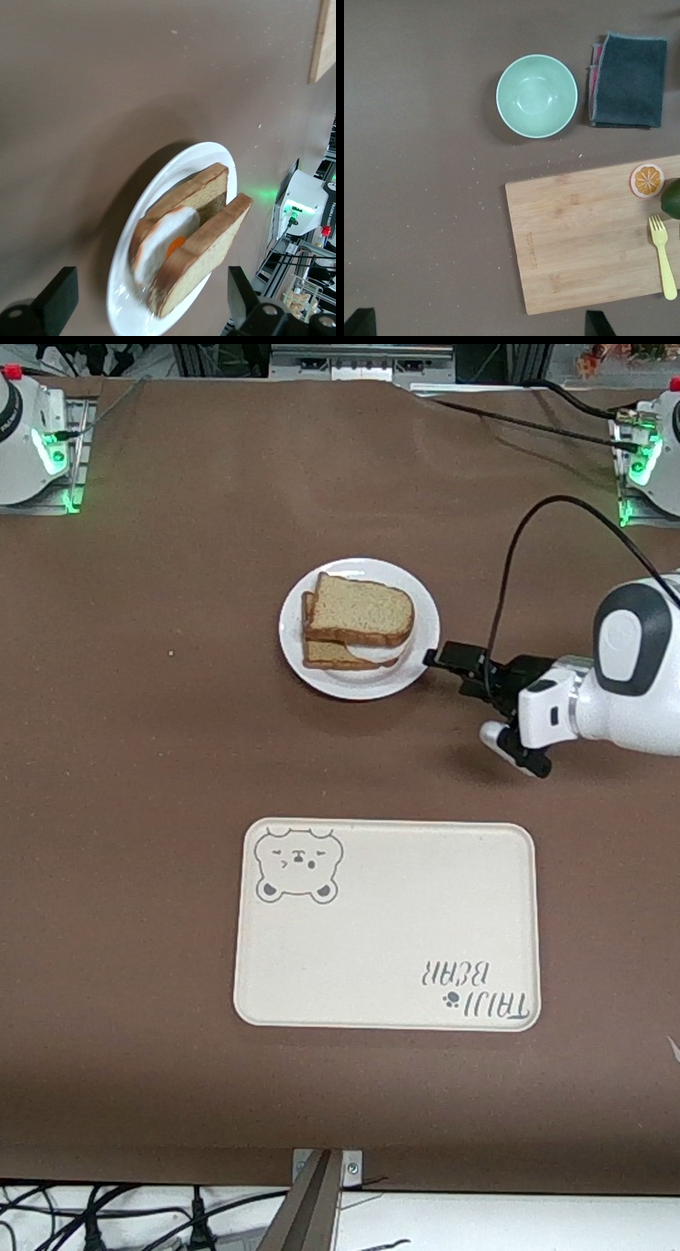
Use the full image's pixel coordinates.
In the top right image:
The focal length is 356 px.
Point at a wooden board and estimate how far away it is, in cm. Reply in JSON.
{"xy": [607, 231], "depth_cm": 59.9}
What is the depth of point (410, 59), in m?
0.558
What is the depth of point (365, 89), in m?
0.564
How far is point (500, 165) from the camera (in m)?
0.590
